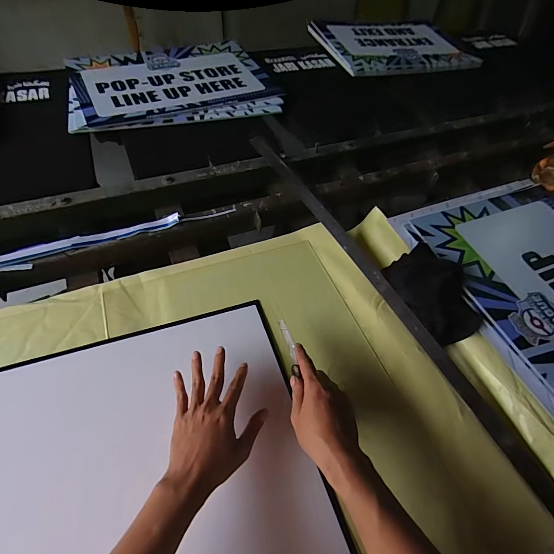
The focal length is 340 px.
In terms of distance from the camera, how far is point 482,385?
60.0cm

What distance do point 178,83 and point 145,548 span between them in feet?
3.691

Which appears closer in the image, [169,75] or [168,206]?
[168,206]

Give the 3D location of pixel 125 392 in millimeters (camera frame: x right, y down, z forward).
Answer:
(-248, 190, 552)

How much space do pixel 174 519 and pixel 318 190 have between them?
65.6 cm

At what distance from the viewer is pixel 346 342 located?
58.3 cm

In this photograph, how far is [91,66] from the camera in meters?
1.051

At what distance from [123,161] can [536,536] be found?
104.5 cm

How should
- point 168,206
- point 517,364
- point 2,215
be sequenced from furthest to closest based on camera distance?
point 168,206 > point 2,215 > point 517,364

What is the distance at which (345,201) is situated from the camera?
32.13 inches

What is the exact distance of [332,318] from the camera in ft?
2.001

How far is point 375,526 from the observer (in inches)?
13.83

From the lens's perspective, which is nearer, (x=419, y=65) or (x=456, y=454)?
(x=456, y=454)

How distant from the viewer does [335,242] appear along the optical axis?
688 mm

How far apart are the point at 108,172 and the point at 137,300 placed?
1.314 ft

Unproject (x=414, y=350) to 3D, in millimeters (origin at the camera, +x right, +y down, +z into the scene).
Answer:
(239, 128, 586)

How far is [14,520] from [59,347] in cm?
23.1

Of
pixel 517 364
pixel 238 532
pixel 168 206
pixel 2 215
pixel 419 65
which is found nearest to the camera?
pixel 238 532

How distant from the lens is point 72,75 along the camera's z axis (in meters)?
1.010

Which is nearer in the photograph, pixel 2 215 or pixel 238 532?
pixel 238 532

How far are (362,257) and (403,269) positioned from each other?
84 millimetres

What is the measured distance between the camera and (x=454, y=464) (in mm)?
493

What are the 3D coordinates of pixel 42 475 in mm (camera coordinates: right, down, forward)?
(-328, 278, 471)
